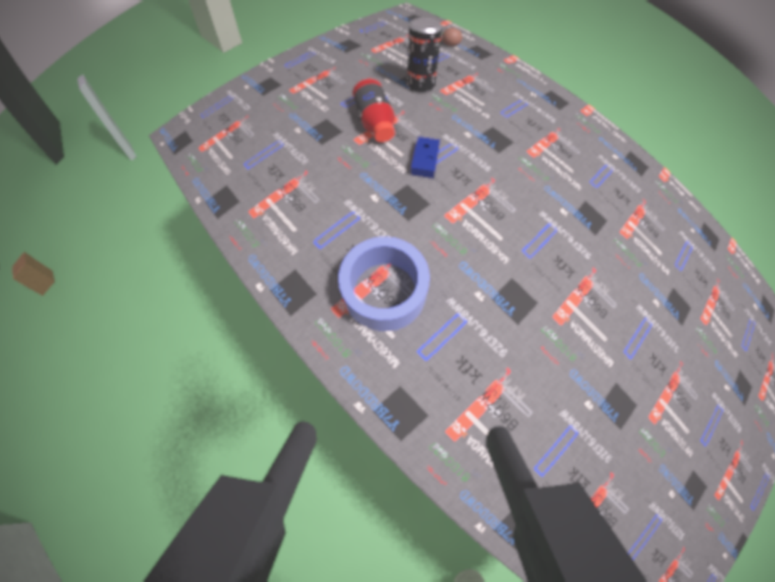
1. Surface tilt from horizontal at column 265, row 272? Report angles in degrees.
0 degrees
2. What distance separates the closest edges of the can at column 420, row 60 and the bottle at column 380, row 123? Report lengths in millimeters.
56 mm
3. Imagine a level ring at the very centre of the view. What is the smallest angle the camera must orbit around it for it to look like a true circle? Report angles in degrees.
22 degrees
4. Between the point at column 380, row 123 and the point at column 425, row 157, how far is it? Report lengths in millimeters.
85 mm
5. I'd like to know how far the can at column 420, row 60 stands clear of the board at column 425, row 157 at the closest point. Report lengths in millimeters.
131 mm
